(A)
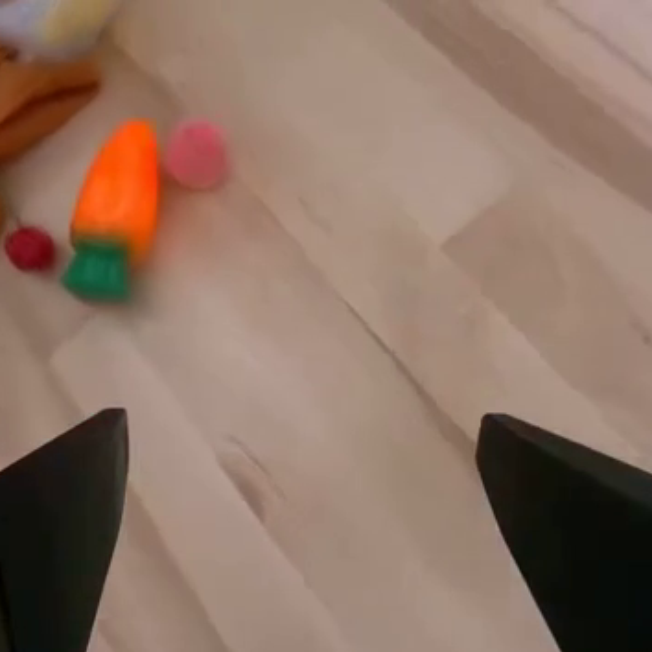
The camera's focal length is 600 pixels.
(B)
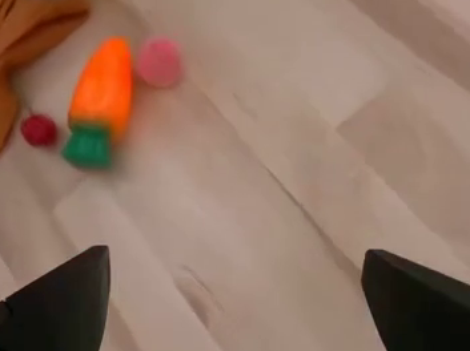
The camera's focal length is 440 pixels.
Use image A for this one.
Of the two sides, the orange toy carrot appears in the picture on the left.
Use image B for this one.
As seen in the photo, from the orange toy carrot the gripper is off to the right.
